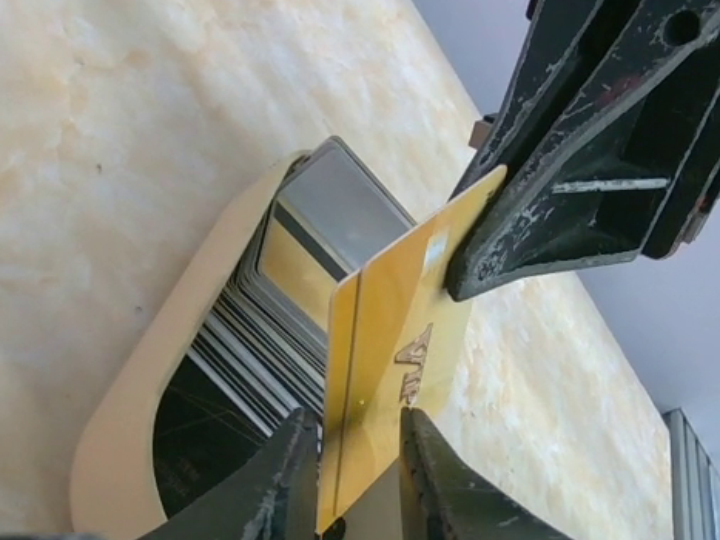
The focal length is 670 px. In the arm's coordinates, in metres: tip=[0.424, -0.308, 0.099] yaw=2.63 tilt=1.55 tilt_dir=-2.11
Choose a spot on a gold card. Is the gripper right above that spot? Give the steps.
Gold card: pixel (401, 338)
Where the gripper would land: (183, 511)
Offset right in the picture ≈ -0.001 m
Offset up in the picture ≈ 0.014 m
Picture right, in the arm's axes = (cos(yaw), sin(yaw)) = (cos(2.63), sin(2.63)) = (-0.872, 0.490)
Picture up, in the arm's axes = (-sin(yaw), cos(yaw)) = (-0.490, -0.872)
Move = offset right × picture right + offset up × picture up = -0.001 × (-0.872, 0.490) + 0.014 × (-0.490, -0.872) = (-0.006, -0.013) m
New position = tip + move = (0.424, -0.308) + (-0.006, -0.013) = (0.418, -0.321) m
Length of the move = √((-0.006)² + (-0.013)²) = 0.014 m
Lined up (within 0.02 m)? 0.014 < 0.02, so yes
